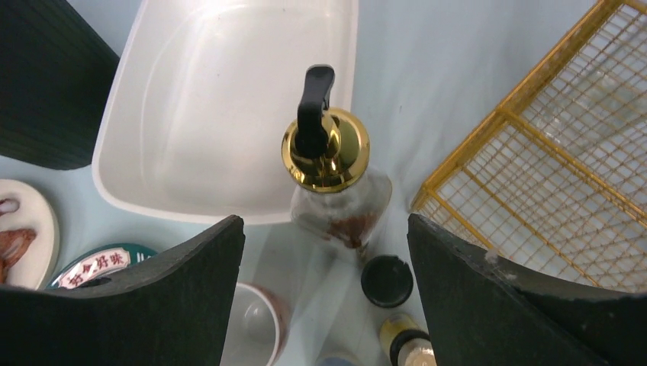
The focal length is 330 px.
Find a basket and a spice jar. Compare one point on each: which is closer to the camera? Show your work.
Basket: pixel (535, 191), depth ≈ 35.9 cm
Spice jar: pixel (313, 139), depth ≈ 11.1 cm
Depths: 11.1 < 35.9
Closer to the camera: spice jar
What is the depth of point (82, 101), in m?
0.37
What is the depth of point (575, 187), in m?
0.35
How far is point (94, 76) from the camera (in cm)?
38.3
